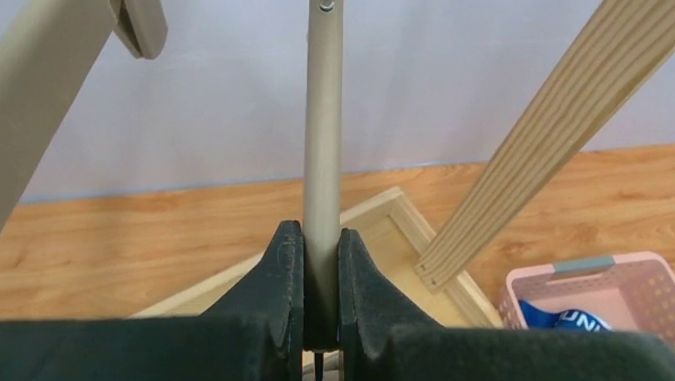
From the camera's point of view, which is nearer: the point at <601, 123> or the point at <142, 97>?

The point at <601, 123>.

At what distance from the camera does the point at <403, 152> appear?

70.1 cm.

camera to the point at <468, 157> distance pls

74.8 cm.

What's the depth to the point at <367, 169>?

72.3 cm.

Could you estimate how far the point at <477, 274> is from the camera?

65.2 cm.

Camera-to-point at <562, 236> range?

69.6 cm.

What's the distance between the point at <142, 97> and the point at <403, 152>?

35.7 cm.

